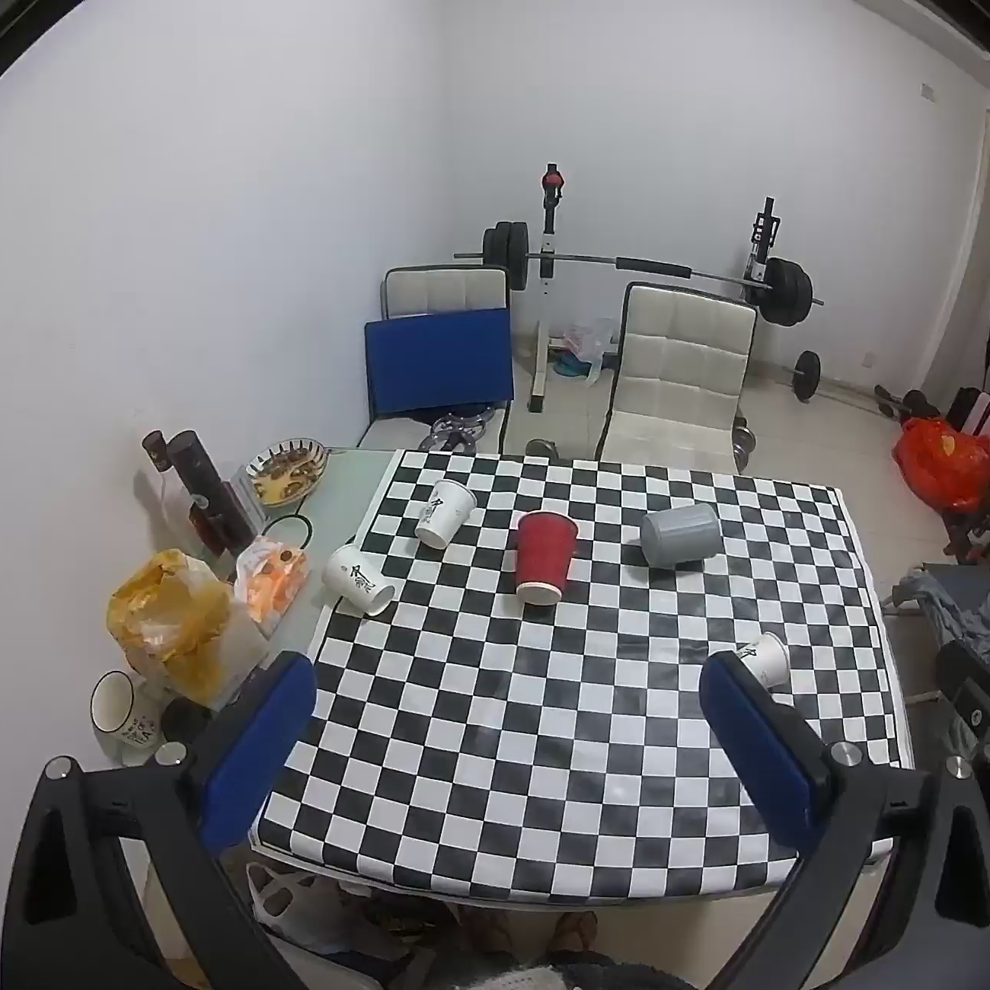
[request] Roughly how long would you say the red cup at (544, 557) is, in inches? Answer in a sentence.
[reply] At full length, the red cup at (544, 557) measures close to 5.2 in.
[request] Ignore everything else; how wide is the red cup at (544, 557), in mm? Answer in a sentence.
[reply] Edge to edge, the red cup at (544, 557) spans 76 mm.
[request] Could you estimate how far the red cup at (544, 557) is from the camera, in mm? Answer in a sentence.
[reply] The red cup at (544, 557) lies at roughly 626 mm from the camera.
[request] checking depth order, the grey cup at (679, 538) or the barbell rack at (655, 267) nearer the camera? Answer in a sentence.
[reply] Between the grey cup at (679, 538) and the barbell rack at (655, 267), the one more in the foreground is the grey cup.
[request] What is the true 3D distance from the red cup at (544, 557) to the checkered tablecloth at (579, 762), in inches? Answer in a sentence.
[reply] As the crow flies, the red cup at (544, 557) to the checkered tablecloth at (579, 762) is 10.7 in.
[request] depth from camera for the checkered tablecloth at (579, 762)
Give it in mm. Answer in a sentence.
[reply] The depth of the checkered tablecloth at (579, 762) is 503 mm.
